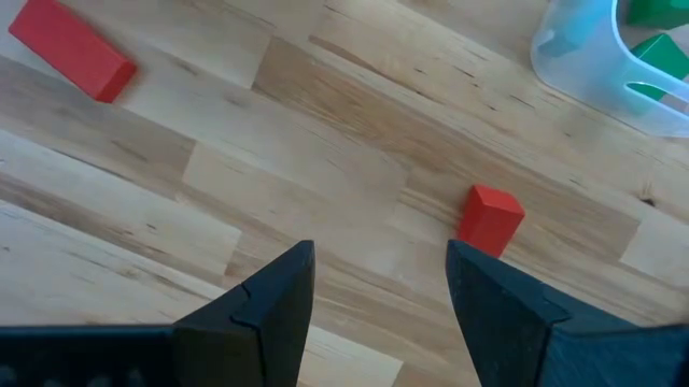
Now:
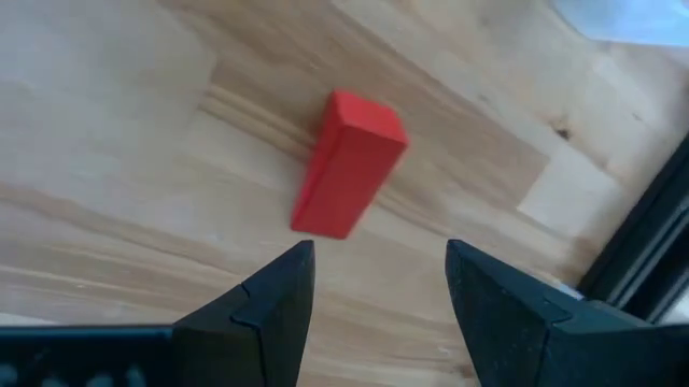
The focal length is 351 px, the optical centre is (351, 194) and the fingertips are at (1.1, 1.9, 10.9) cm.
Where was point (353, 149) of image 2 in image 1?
[487, 220]
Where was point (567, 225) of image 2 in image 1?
[673, 276]
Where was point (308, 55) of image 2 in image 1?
[457, 167]
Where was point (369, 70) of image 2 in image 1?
[494, 172]
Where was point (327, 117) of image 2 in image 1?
[469, 201]
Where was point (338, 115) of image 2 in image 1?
[479, 200]
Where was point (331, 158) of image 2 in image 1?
[473, 226]
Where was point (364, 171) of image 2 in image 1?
[497, 233]
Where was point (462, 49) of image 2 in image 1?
[555, 153]
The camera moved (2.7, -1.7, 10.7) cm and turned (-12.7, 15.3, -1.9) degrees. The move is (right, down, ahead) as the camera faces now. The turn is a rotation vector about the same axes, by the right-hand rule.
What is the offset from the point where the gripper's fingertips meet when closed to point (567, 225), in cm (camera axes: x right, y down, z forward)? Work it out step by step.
Same point in image 1: (673, 276)
Lens distortion: small
Without the rotation = (673, 276) rotated by (12.7, -15.3, 1.9) degrees = (525, 197)
Disparity in x = 525 - 567 = -42 px
Pixels from centre = 525 - 351 = 174 px
Depth = (focal length * move right - pixels from centre * move ahead) / disparity = (351 * 2.7 - 174 * 10.7) / (-42) = (947.7 - 1861.8) / (-42) = -914.1 / (-42) = 21.8 cm
Right of the camera = (x - centre x) * depth / focal length = (567 - 351) * 21.8 / 351 = 13.4 cm
Down from the camera = (y - centre y) * depth / focal length = (225 - 194) * 21.8 / 351 = 1.9 cm
From the fingertips = (right, down, depth) - fingertips = (13.4, 1.9, 21.8) - (1.1, 1.9, 10.9) = (12.3, 0.0, 10.9) cm
Is that point where the fingertips would close? no
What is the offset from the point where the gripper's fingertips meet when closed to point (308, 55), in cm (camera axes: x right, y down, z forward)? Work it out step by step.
Same point in image 1: (457, 167)
Lens distortion: small
Without the rotation = (457, 167) rotated by (12.7, -15.3, 1.9) degrees = (364, 91)
Disparity in x = 364 - 308 = 56 px
Pixels from centre = 364 - 351 = 13 px
Depth = (focal length * move right - pixels from centre * move ahead) / disparity = (351 * 2.7 - 13 * 10.7) / 56 = (947.7 - 139.1) / 56 = 808.6 / 56 = 14.4 cm
Right of the camera = (x - centre x) * depth / focal length = (308 - 351) * 14.4 / 351 = -1.8 cm
Down from the camera = (y - centre y) * depth / focal length = (55 - 194) * 14.4 / 351 = -5.7 cm
From the fingertips = (right, down, depth) - fingertips = (-1.8, -5.7, 14.4) - (1.1, 1.9, 10.9) = (-2.9, -7.6, 3.5) cm
Is that point where the fingertips would close? no
